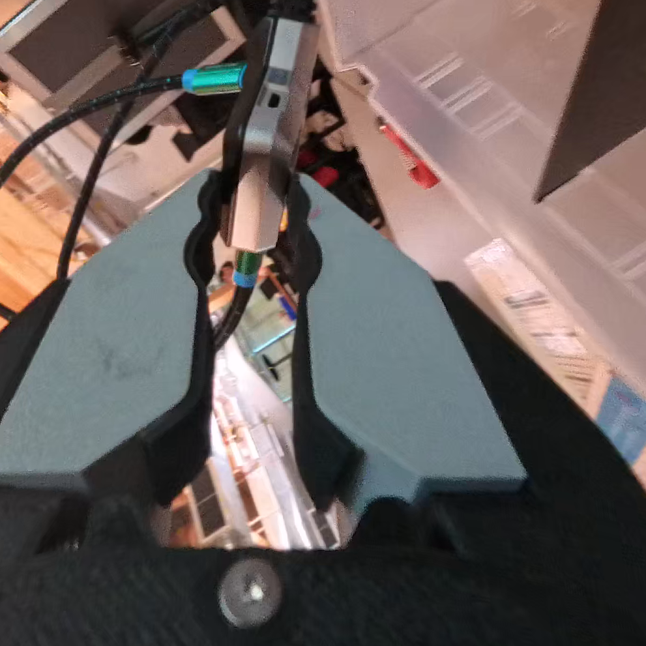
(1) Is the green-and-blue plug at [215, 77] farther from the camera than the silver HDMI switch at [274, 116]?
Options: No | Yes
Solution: Yes
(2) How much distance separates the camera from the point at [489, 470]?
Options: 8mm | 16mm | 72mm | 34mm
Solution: 72mm
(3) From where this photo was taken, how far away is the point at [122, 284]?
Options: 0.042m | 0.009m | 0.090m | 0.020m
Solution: 0.090m
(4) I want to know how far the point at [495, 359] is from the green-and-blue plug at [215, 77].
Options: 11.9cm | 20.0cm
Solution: 11.9cm
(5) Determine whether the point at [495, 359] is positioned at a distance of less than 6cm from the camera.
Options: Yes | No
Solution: No
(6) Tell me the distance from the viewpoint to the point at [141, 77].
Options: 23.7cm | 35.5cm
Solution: 35.5cm
